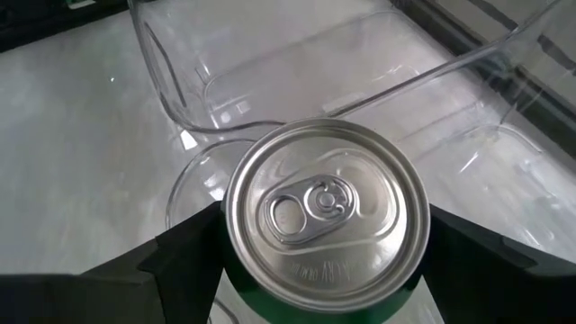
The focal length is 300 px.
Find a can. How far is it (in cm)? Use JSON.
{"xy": [325, 203], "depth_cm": 7.7}
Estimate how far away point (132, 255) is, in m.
0.067
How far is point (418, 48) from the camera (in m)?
0.295
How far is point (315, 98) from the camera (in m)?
0.274
